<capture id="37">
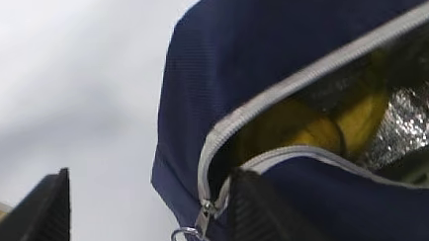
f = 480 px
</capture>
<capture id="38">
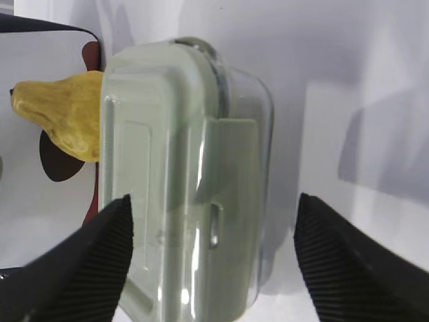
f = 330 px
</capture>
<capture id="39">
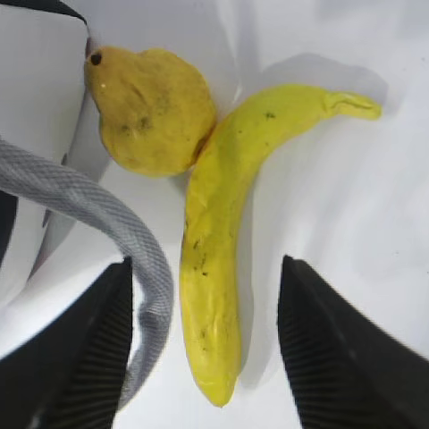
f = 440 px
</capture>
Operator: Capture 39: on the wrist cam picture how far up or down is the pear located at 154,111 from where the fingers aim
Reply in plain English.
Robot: I'd say 20 millimeters up.
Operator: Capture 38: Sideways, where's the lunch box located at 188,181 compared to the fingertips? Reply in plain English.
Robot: About 10 millimeters left, I think.
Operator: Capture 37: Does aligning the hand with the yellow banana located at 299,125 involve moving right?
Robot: Yes.
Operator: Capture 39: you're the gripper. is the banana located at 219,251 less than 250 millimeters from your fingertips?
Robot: Yes.
